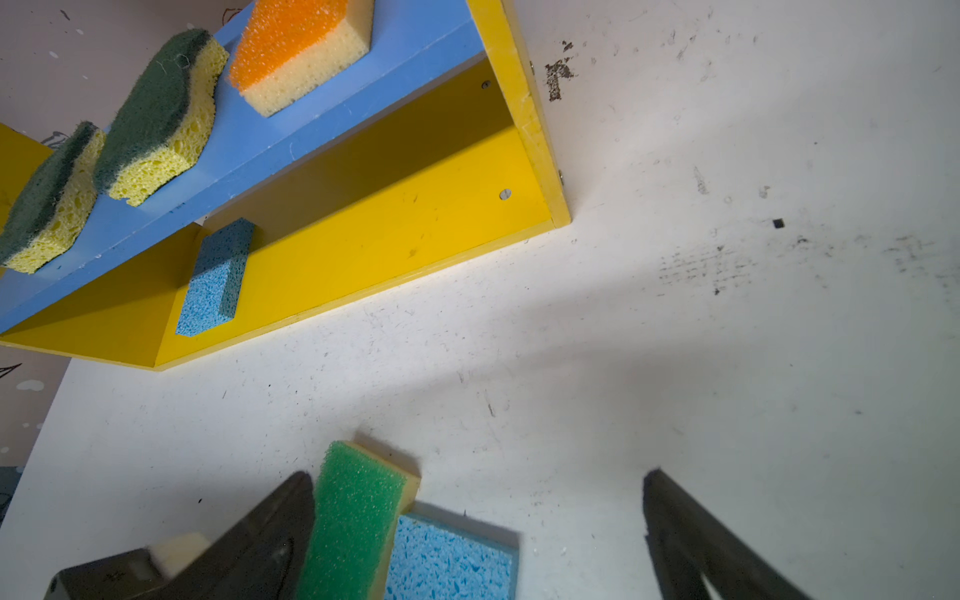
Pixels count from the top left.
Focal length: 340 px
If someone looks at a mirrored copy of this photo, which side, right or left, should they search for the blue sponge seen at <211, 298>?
right

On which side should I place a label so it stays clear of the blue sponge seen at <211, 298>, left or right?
right

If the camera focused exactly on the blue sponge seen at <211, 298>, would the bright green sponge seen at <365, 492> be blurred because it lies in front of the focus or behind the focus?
in front of the focus

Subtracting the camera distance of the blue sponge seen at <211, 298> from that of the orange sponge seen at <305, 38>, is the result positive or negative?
negative

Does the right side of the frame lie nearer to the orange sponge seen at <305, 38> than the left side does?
no

